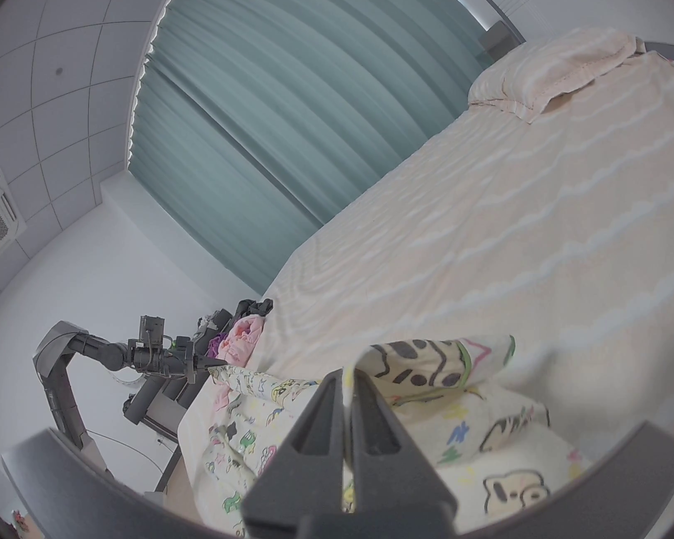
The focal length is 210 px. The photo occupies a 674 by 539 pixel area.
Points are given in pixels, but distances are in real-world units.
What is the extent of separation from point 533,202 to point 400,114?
1248mm

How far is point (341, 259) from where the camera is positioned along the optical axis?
0.63m

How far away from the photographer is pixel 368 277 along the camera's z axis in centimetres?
41.8

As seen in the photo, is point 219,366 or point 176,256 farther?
point 176,256

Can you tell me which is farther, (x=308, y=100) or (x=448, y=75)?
(x=308, y=100)

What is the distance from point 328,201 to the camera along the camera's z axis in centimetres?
162.5

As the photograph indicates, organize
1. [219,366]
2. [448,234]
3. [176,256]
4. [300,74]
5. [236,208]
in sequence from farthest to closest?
[176,256], [236,208], [300,74], [219,366], [448,234]

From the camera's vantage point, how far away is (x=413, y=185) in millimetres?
600

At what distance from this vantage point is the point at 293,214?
70.55 inches

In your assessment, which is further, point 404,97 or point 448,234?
point 404,97

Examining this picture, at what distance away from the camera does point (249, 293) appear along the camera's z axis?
104.42 inches

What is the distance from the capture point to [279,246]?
2.08 metres

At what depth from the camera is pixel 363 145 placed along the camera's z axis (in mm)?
1277

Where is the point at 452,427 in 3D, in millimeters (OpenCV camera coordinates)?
(79, 110, 117)

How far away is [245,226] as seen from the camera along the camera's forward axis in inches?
80.24

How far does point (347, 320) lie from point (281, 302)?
523 millimetres

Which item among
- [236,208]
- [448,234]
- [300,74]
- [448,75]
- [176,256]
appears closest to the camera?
[448,234]

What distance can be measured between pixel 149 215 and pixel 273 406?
2985mm

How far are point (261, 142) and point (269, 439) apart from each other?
1766 mm

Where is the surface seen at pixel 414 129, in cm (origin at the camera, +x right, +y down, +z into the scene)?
(47.5, -86.0, 112.1)

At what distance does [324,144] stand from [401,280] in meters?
1.36

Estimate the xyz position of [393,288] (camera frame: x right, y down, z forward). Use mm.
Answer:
(88, 29, 324)

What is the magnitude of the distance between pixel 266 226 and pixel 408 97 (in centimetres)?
156.8
